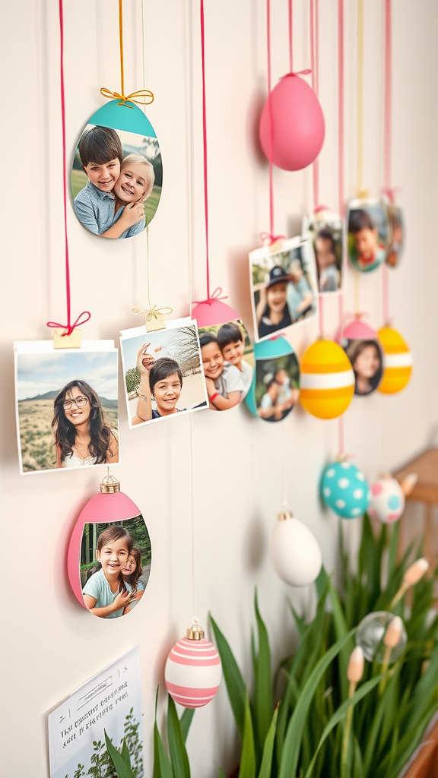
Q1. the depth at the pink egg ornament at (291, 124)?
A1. Roughly 35.6 inches.

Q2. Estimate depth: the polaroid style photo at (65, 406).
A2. 28.5 inches from the camera.

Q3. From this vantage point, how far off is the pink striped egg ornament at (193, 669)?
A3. 32.7 inches.

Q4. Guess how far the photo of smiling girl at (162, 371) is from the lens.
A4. About 31.3 inches from the camera.

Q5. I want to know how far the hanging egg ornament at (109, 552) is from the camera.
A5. 30.0 inches from the camera.

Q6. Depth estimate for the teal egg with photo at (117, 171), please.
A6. It's 29.6 inches away.

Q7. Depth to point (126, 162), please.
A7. Approximately 29.8 inches.

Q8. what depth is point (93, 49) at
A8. About 29.6 inches from the camera.

